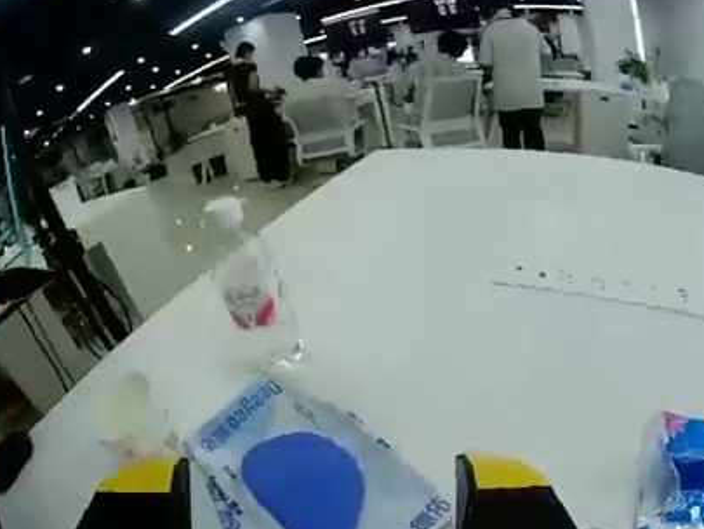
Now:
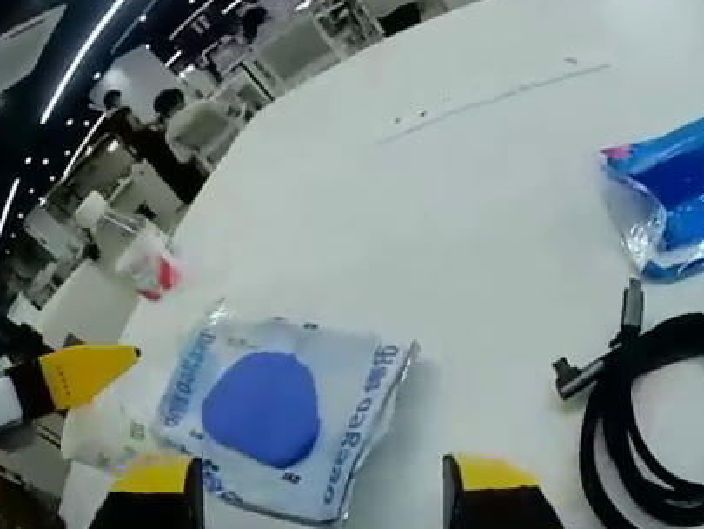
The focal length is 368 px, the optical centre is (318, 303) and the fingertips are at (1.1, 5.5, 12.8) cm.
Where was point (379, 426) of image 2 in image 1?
out of view
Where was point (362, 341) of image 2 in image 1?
[422, 485]
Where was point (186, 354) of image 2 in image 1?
[250, 394]
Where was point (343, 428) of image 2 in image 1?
out of view
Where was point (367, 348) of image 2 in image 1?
[424, 493]
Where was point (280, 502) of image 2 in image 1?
out of view
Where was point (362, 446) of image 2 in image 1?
out of view
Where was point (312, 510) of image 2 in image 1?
out of view
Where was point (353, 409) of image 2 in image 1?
out of view
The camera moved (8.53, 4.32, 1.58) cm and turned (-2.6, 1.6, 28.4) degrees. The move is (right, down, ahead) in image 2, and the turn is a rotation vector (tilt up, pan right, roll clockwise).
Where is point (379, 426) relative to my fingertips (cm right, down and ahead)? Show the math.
Match in image 1: out of view, so can't triangulate
Depth by eye: about 16.8 cm
Right of the camera: about 3.0 cm
Down from the camera: about 5.9 cm
Offset = (right, down, depth) - fingertips = (3.0, 5.9, 16.8) - (1.1, 5.5, 12.8) = (1.9, 0.4, 4.0) cm
If I closed now, would that point be between the fingertips? no
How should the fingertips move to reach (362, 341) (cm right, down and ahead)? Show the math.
Match in image 1: (422, 485)
Lens distortion: too large to triangulate
Depth by eye: about 21.1 cm
Right of the camera = (x - centre x) * depth / focal length = (362 - 318) * 21.1 / 368 = 2.5 cm
Down from the camera = (y - centre y) * depth / focal length = (341 - 303) * 21.1 / 368 = 2.2 cm
Offset = (right, down, depth) - fingertips = (2.5, 2.2, 21.1) - (1.1, 5.5, 12.8) = (1.4, -3.3, 8.3) cm
If I closed now, would that point be between the fingertips? no
